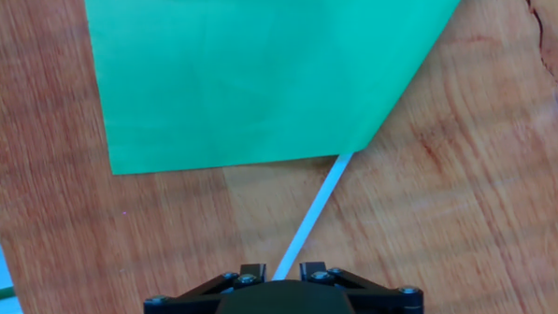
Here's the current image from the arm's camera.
Input: distance camera point [493, 68]
Write numbers in words.
Output: Twenty-seven centimetres
Input: Tell me the distance from the viewpoint to point [459, 300]. Write numbers in words.
Output: Twenty-eight centimetres
Input: Is the gap between the camera and point [430, 249] smaller than 10 centimetres?
Output: No
Input: If you measured straight from point [351, 173] to point [250, 3] with a ruler, what would you get? Write numbers in words.
Output: Thirteen centimetres
Input: I need the actual distance from point [285, 274] to point [430, 249], not the on-screen one. Write numbers in words.
Output: Ten centimetres
Input: Could you estimate how far point [351, 173] is from the camera? Write numbers in words.
Output: Twenty-eight centimetres
